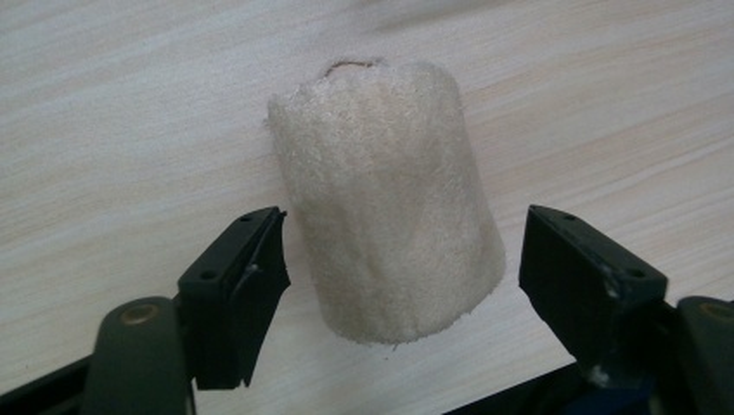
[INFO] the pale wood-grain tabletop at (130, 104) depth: 14.3 cm
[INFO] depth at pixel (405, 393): 18.5 cm
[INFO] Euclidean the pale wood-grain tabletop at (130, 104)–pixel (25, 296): 9.0 cm
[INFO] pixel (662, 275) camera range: 6.7 cm
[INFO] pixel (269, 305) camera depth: 9.0 cm
